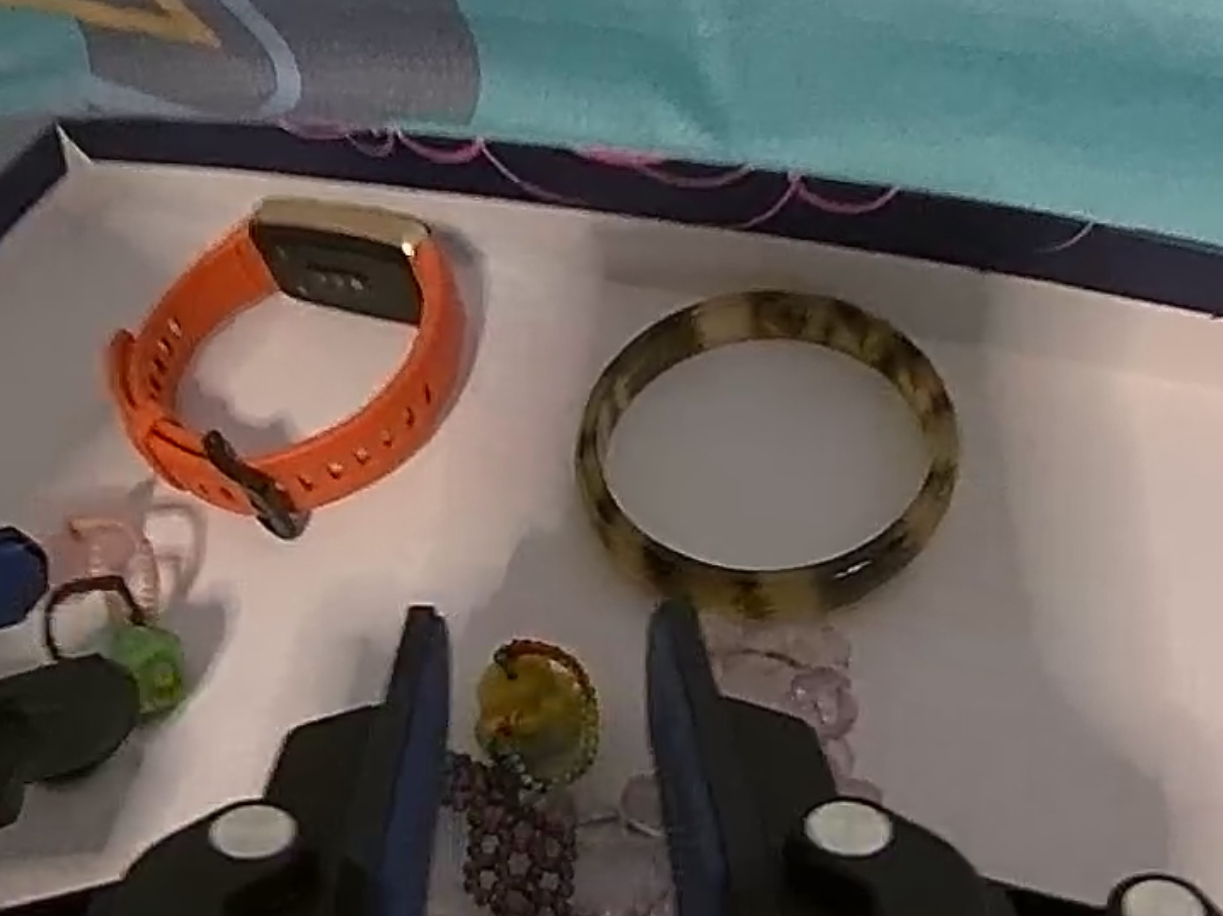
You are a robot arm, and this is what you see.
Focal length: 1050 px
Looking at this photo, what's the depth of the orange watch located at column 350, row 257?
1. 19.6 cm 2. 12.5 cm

1

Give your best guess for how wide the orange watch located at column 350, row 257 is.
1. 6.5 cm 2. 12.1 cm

1

